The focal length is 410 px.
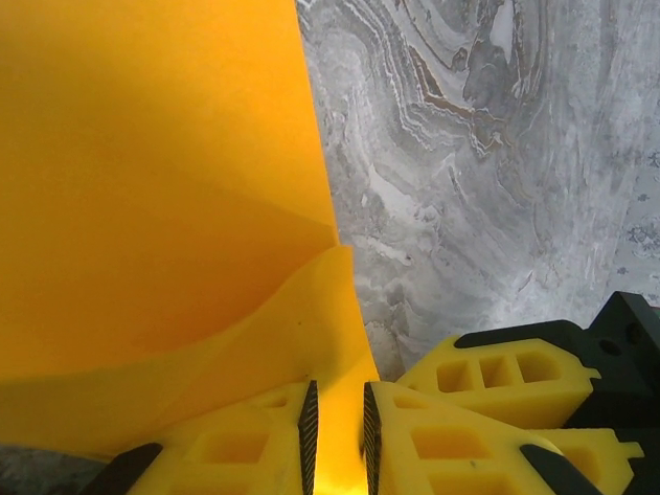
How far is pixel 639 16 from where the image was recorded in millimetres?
317

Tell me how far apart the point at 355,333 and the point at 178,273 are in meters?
0.052

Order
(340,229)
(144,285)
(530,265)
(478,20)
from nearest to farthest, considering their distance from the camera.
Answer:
(144,285) < (340,229) < (478,20) < (530,265)

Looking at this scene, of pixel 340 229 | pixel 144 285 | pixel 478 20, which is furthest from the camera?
pixel 478 20

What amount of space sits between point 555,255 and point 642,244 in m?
0.453

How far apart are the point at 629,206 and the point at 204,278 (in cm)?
71.9

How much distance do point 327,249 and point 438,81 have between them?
0.062 meters

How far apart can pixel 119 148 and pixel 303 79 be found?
35 millimetres

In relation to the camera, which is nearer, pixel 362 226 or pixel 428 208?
pixel 362 226

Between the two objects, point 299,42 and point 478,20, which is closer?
point 299,42

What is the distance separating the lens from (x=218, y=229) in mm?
67

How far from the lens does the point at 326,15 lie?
0.256ft

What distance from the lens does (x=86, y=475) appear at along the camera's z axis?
0.205 ft

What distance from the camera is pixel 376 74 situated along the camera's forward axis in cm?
9.3

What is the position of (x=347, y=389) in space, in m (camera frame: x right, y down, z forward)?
(0.005, 0.037, 0.106)

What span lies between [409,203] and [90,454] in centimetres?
9.2

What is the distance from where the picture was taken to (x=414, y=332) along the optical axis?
14.0cm

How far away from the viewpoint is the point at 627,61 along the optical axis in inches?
12.80

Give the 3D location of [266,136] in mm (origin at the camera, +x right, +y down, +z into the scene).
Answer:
(-11, -19, 71)

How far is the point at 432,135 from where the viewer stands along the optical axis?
0.388ft

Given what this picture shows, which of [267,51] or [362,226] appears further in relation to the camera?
[362,226]

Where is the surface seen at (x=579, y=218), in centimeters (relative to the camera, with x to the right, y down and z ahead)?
(20.0, -2.3, 32.4)

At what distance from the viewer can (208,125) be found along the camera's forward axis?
2.45 inches
